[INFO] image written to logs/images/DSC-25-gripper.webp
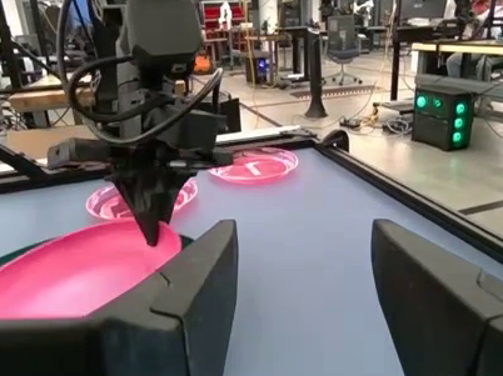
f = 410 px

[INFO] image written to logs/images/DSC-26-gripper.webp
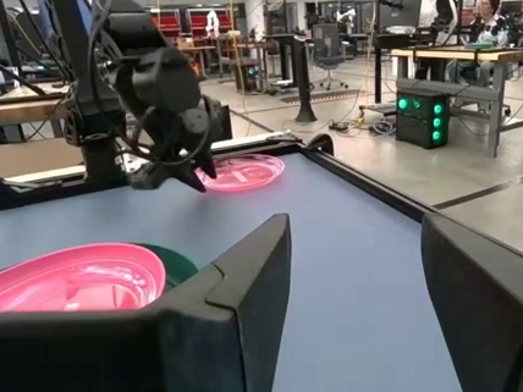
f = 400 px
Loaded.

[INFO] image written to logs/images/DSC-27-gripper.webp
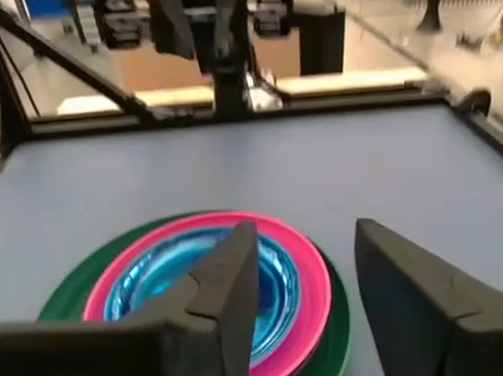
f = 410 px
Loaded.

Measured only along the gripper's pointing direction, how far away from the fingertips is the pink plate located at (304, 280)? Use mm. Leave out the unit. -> 183
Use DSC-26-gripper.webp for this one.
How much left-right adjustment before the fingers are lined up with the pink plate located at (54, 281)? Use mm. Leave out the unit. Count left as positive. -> 259
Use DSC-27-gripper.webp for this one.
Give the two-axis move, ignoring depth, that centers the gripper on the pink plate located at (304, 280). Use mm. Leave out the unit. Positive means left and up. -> -23, -138
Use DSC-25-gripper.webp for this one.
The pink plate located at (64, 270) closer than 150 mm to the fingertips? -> no
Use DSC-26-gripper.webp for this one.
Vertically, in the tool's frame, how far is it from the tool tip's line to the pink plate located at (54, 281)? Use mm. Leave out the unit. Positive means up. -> -172
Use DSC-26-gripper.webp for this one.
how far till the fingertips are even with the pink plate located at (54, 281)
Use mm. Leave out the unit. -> 215
